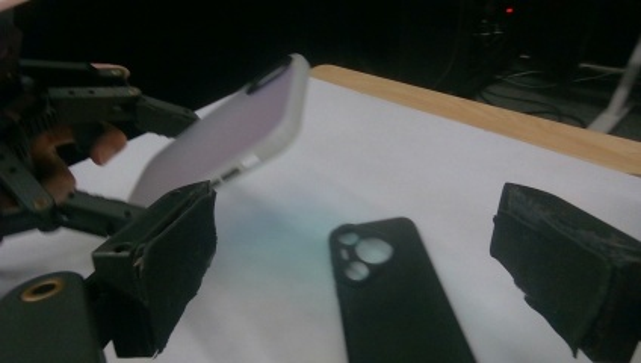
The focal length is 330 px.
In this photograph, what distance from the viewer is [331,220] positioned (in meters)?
0.316

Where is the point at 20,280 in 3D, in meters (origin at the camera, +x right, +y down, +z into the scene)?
(-0.291, 0.097, 0.318)

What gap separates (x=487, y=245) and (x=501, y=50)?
1.832 meters

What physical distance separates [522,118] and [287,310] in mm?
394

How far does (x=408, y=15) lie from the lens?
1460 mm

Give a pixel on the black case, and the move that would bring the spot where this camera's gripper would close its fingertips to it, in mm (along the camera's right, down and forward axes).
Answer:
(393, 303), offset (43, 80, 119)

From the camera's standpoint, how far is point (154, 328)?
0.065m

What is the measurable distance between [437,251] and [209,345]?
0.625 feet

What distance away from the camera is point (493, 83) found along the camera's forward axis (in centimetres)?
177.6

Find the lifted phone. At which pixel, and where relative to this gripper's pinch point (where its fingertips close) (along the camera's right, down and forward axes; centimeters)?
(229, 136), offset (-5.4, -2.8, 5.0)

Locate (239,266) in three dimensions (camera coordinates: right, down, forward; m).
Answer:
(-0.070, 0.076, 0.288)

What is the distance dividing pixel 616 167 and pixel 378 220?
0.864 ft

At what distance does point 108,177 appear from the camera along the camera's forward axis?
1.420ft

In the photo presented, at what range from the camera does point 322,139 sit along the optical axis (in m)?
0.429

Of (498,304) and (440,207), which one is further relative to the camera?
(440,207)

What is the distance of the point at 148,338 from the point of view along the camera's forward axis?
0.065 meters

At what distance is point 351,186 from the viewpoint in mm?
349

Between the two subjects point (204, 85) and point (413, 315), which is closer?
point (413, 315)
